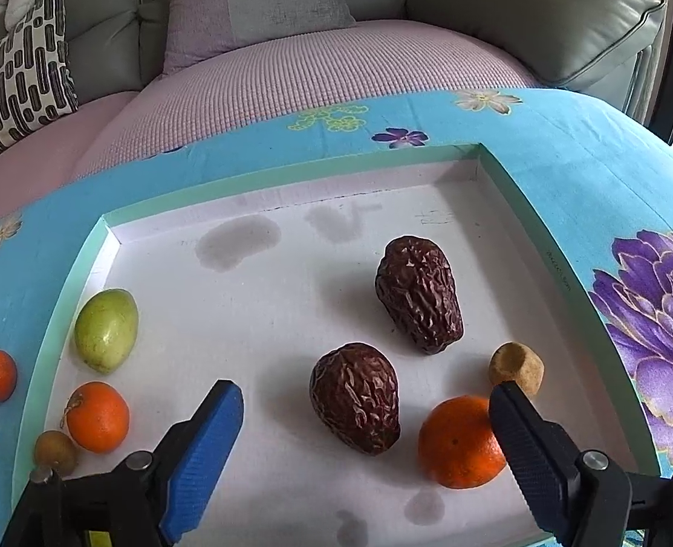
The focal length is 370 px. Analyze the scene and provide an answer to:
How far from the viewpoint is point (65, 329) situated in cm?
19.2

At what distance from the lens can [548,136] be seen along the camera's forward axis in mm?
290

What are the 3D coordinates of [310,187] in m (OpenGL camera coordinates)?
(-0.018, 0.059, -0.252)

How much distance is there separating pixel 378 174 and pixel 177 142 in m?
0.29

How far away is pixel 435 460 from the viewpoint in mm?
116

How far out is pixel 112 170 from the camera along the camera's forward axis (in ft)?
1.19

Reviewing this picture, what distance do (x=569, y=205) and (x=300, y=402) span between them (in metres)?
0.22

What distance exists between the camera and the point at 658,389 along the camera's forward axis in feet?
0.42

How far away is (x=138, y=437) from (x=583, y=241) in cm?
28.3

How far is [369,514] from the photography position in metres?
0.12

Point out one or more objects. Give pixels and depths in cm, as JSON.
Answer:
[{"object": "tray", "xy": [355, 397], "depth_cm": 13.1}]

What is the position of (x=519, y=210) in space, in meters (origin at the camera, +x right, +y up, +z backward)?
(0.108, 0.038, -0.199)

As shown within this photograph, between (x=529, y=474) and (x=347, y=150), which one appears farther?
(x=347, y=150)

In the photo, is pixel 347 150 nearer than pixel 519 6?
Yes

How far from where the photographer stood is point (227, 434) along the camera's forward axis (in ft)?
0.32

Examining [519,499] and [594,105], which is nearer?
[519,499]

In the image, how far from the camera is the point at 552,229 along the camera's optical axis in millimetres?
210

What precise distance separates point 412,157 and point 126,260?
221mm
